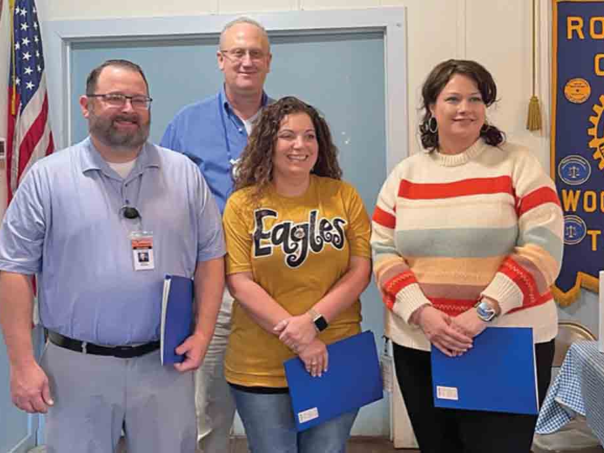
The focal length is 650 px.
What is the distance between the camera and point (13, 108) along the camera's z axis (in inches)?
108

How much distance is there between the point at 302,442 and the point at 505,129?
1.80 metres

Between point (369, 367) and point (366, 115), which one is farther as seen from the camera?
point (366, 115)

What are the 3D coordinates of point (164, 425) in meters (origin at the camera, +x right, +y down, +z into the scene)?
(-0.36, 0.52, 1.70)

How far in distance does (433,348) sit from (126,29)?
83.9 inches

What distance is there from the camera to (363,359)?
1.85m

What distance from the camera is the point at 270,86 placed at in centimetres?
311

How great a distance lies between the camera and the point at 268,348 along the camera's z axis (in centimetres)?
178

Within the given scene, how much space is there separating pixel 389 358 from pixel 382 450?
1337 millimetres

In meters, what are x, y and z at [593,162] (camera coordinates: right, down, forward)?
(1.32, -0.29, 2.97)

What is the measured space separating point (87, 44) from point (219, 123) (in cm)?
133

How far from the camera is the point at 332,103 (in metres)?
3.11

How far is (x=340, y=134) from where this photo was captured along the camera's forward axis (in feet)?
10.3

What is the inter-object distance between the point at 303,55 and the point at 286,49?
3.3 inches

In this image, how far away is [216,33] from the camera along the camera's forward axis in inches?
119

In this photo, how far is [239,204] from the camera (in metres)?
1.81

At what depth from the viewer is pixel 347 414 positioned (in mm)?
1819

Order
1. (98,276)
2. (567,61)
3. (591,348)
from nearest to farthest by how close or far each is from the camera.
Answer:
1. (98,276)
2. (591,348)
3. (567,61)

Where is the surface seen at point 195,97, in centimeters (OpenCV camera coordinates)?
(-51, -62, 312)

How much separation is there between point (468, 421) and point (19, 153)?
2126 mm

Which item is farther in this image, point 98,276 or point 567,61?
point 567,61

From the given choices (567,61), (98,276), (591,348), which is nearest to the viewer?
(98,276)
